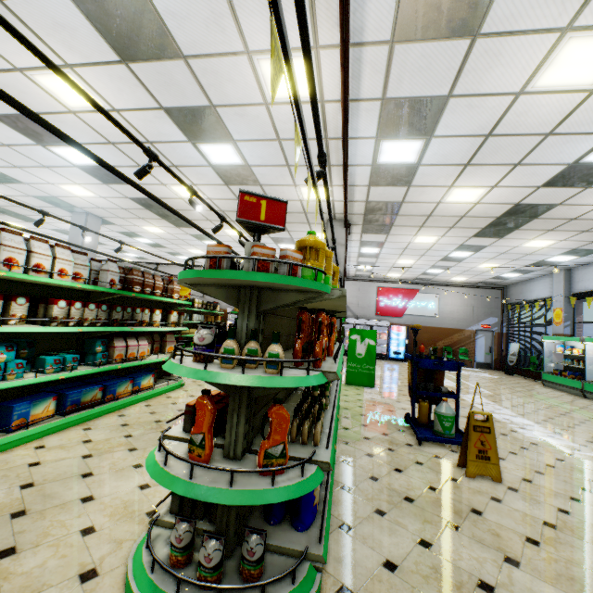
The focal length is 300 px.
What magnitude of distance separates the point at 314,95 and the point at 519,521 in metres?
4.13

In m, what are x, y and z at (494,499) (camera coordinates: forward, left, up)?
(3.12, -2.08, -2.14)

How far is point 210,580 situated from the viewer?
164 cm

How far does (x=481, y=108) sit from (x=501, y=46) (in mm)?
1006

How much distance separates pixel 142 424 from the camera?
4.30 metres

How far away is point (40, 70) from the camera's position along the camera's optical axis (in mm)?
4355

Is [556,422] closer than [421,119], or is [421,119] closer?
[421,119]

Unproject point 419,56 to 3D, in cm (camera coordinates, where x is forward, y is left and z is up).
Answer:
(361, -149, 292)

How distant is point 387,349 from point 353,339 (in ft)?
30.4

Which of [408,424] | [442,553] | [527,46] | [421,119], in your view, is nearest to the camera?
[442,553]

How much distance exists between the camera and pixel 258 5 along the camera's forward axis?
3.18 metres

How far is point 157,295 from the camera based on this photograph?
5.71 metres

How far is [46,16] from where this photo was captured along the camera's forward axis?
351 centimetres

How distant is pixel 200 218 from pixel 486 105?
28.1 feet

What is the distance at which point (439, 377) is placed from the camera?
557 cm

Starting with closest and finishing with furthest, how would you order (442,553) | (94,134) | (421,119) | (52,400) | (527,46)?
(442,553), (527,46), (52,400), (421,119), (94,134)

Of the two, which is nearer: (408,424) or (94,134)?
(408,424)

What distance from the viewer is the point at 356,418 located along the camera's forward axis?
5543 millimetres

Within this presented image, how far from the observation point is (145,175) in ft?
10.6

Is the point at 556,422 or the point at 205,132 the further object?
the point at 556,422

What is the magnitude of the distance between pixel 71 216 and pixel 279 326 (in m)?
12.5

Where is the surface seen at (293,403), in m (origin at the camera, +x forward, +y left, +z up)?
(3.38, 0.04, -1.22)

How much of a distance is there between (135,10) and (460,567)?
613 centimetres
